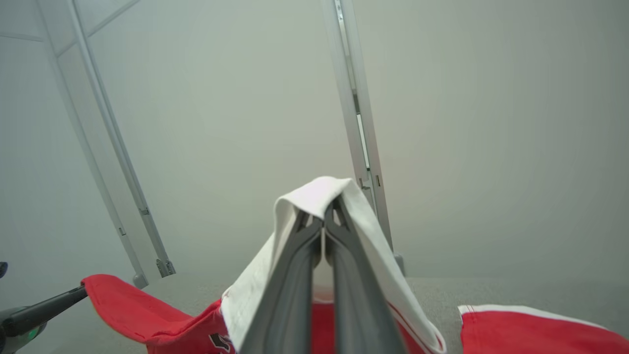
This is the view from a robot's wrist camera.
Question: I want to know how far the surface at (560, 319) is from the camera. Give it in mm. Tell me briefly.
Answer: Its depth is about 240mm.

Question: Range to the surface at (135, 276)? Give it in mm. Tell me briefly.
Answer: The surface at (135, 276) sits about 874mm away.

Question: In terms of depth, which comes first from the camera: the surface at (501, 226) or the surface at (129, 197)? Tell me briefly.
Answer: The surface at (501, 226).

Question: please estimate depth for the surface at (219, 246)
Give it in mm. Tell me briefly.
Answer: 850mm.

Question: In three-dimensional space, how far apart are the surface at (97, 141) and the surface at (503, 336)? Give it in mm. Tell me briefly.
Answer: It's about 1138mm.

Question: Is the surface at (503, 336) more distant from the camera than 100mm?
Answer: Yes.

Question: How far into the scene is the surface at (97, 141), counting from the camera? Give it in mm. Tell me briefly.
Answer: That's 810mm.

